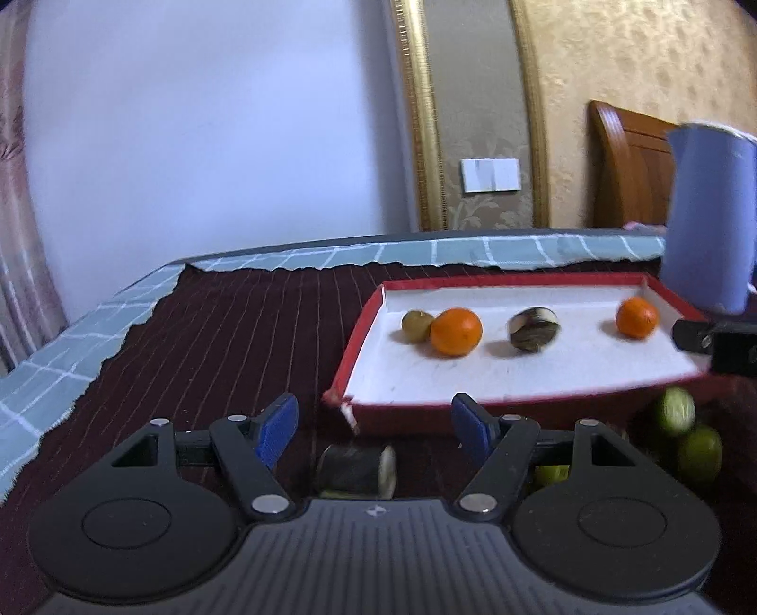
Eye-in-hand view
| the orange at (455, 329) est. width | 4 cm |
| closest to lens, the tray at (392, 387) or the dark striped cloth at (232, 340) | The tray |
